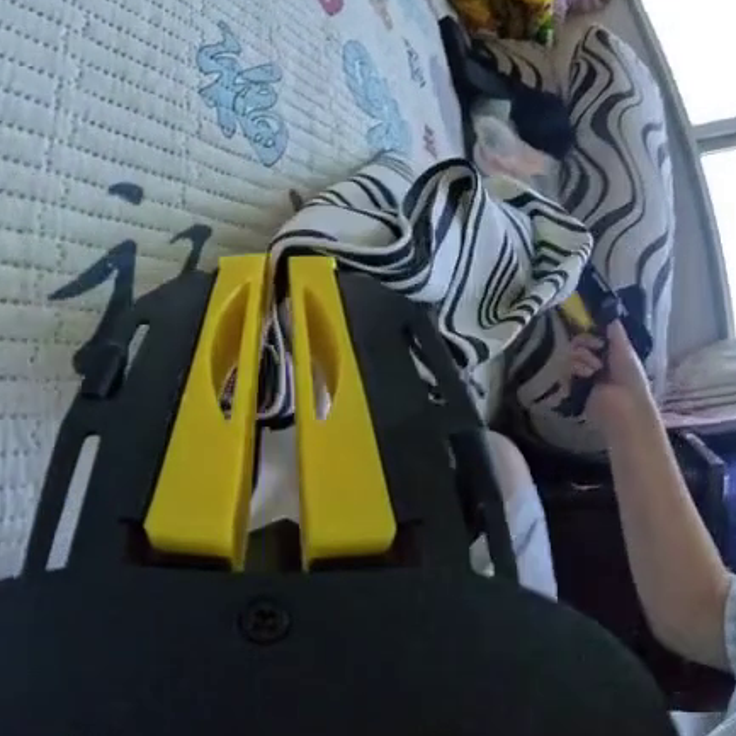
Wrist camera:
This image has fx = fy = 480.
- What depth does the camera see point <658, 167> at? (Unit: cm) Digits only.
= 84.5
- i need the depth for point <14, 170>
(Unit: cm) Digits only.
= 12.8
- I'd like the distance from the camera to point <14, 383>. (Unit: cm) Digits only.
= 13.8
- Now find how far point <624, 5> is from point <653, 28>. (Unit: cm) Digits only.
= 13.4
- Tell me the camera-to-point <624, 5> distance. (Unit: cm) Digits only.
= 111.8
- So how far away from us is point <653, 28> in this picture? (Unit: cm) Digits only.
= 116.1
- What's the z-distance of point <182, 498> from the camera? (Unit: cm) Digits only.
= 6.9
